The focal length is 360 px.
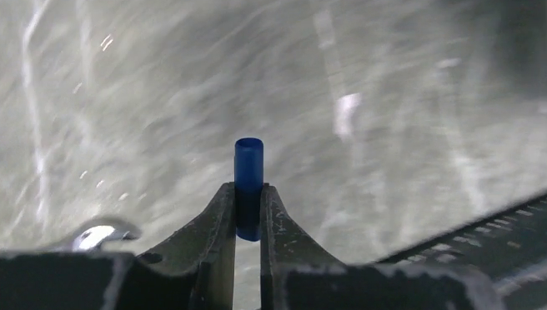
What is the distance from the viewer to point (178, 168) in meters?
0.223

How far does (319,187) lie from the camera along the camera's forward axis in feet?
0.830

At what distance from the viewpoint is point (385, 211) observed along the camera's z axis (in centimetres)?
27.4

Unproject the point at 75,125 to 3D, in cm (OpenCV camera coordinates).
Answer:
(-11.2, -1.7, 20.0)

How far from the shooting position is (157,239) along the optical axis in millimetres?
232

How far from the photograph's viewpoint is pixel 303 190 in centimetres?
25.0

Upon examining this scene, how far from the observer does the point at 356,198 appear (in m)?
0.264

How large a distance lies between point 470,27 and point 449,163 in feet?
0.325

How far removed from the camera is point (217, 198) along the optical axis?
0.123 meters

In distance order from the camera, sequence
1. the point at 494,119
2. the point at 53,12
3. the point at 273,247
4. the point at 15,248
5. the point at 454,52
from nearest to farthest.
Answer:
the point at 273,247
the point at 53,12
the point at 15,248
the point at 454,52
the point at 494,119

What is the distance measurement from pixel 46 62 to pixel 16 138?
0.151 ft

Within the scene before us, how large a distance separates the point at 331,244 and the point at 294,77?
127mm

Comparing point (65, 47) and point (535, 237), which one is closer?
point (65, 47)

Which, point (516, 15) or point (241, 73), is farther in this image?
point (516, 15)

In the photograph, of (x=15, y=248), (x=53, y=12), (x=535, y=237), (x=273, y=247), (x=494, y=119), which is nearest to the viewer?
(x=273, y=247)

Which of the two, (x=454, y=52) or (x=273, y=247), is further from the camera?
(x=454, y=52)

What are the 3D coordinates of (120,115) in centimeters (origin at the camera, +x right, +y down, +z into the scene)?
(-8.9, -2.3, 20.6)

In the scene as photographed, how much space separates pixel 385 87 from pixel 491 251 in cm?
18.4

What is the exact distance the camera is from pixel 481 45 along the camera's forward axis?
256 mm

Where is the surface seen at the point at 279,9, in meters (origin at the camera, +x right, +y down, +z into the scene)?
(0.004, -0.087, 0.213)

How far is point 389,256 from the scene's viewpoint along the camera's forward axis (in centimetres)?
28.7

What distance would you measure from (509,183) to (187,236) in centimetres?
30.2

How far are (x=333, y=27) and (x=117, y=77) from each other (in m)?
0.133
